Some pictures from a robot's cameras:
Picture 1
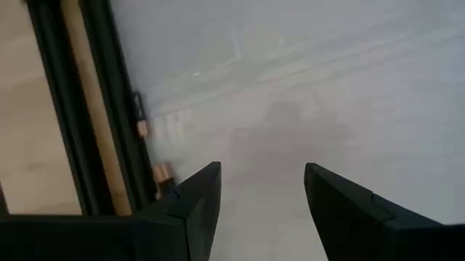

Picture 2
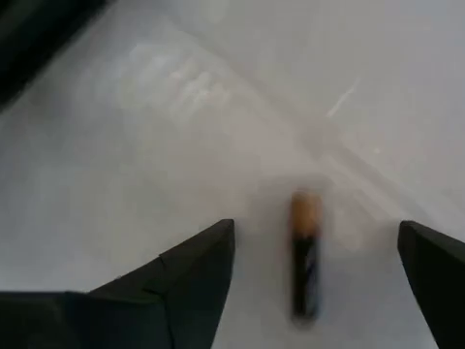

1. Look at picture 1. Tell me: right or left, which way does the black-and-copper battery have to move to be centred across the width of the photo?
Right.
